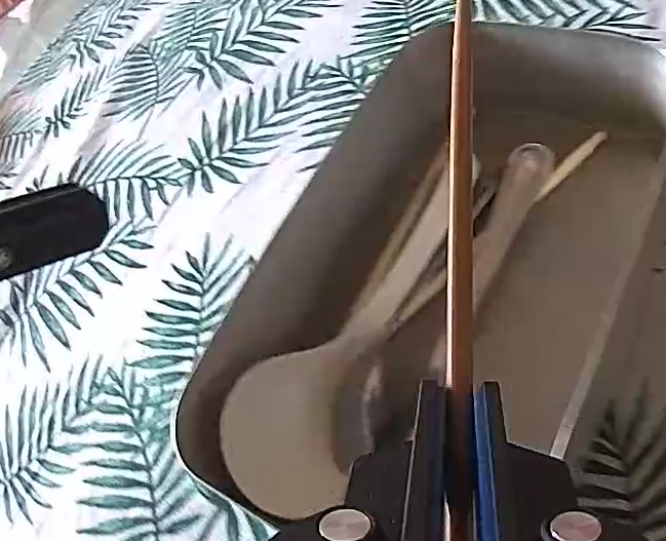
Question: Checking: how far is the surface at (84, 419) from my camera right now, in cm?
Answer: 29.8 centimetres

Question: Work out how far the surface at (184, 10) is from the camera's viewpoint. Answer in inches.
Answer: 19.3 inches

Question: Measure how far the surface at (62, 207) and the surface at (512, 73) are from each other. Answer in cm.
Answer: 19.4 centimetres

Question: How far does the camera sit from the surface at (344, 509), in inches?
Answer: 3.4 inches

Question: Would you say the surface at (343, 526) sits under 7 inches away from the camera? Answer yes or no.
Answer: yes

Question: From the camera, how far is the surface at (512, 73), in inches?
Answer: 10.3 inches

